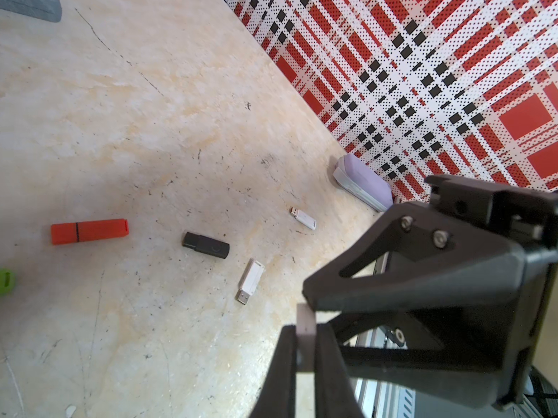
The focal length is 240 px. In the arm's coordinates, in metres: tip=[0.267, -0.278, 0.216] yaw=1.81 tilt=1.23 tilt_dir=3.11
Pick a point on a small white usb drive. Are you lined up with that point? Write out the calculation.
Small white usb drive: at (305, 314)
Where the gripper would land, going straight down: (168, 376)
Gap right in the picture ≈ -0.002 m
Gap up in the picture ≈ 0.007 m
Picture right, in the arm's axes = (cos(yaw), sin(yaw)) = (cos(1.81), sin(1.81)) = (-0.237, 0.972)
Picture up, in the arm's axes = (-sin(yaw), cos(yaw)) = (-0.972, -0.237)
Move = gap right × picture right + gap up × picture up = -0.002 × (-0.237, 0.972) + 0.007 × (-0.972, -0.237) = (-0.006, -0.004) m
New position = tip + move = (0.267, -0.278) + (-0.006, -0.004) = (0.261, -0.282) m
Length of the move = √((-0.006)² + (-0.004)²) = 0.007 m
Lined up (within 0.02 m)? 0.007 < 0.02, so yes
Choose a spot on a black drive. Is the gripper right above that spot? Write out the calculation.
Black drive: at (206, 244)
Where the gripper would land, going straight down: (168, 376)
Gap right in the picture ≈ -0.001 m
Gap up in the picture ≈ 0.124 m
Picture right, in the arm's axes = (cos(yaw), sin(yaw)) = (cos(1.81), sin(1.81)) = (-0.237, 0.972)
Picture up, in the arm's axes = (-sin(yaw), cos(yaw)) = (-0.972, -0.237)
Move = gap right × picture right + gap up × picture up = -0.001 × (-0.237, 0.972) + 0.124 × (-0.972, -0.237) = (-0.120, -0.030) m
New position = tip + move = (0.267, -0.278) + (-0.120, -0.030) = (0.147, -0.308) m
Length of the move = √((-0.120)² + (-0.030)²) = 0.124 m
Lined up (within 0.02 m)? 0.124 ≥ 0.02, so no
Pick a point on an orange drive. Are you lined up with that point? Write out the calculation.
Orange drive: at (89, 231)
Where the gripper would land, going straight down: (168, 376)
Gap right in the picture ≈ -0.108 m
Gap up in the picture ≈ 0.101 m
Picture right, in the arm's axes = (cos(yaw), sin(yaw)) = (cos(1.81), sin(1.81)) = (-0.237, 0.972)
Picture up, in the arm's axes = (-sin(yaw), cos(yaw)) = (-0.972, -0.237)
Move = gap right × picture right + gap up × picture up = -0.108 × (-0.237, 0.972) + 0.101 × (-0.972, -0.237) = (-0.073, -0.129) m
New position = tip + move = (0.267, -0.278) + (-0.073, -0.129) = (0.194, -0.407) m
Length of the move = √((-0.073)² + (-0.129)²) = 0.148 m
Lined up (within 0.02 m)? 0.148 ≥ 0.02, so no
